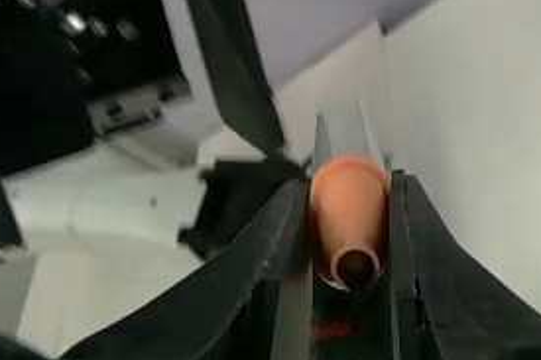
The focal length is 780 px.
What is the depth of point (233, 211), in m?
0.50
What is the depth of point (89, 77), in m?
0.28
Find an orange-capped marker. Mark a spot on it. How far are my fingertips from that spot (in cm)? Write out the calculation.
Where the fingertips would meet: at (354, 191), depth ≈ 14.9 cm
Orange-capped marker: at (349, 193), depth ≈ 12.8 cm
Ahead = object depth − fingertip depth = 12.8 − 14.9 = -2.1 cm
Right of the fingertips ≈ 0.0 cm
Down from the fingertips ≈ -0.2 cm
Straight-line distance = √(ahead² + right² + down²) = √((-2.1)² + 0.0² + (-0.2)²) = 2.1 cm
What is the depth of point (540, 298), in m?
0.47
